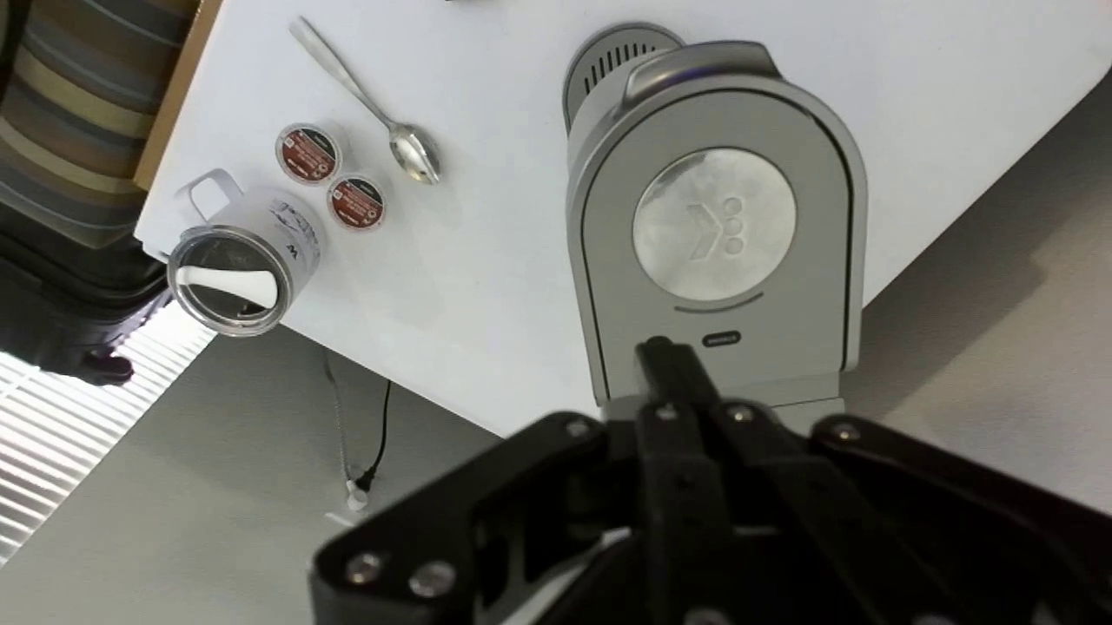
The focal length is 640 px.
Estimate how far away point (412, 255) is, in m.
0.582
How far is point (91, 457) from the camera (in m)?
0.898
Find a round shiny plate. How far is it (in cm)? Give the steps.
Pixel: (716, 224)
Edge pixels: (646, 273), (782, 177)
Size in pixels = sqrt((782 - 646)^2 + (273 - 177)^2) = 166 px
Real size ≈ 6.2 cm
Depth = focal length * real size / size in pixels = 640 * 6.2 / 166 = 23.9 cm
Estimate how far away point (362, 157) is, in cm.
53.6
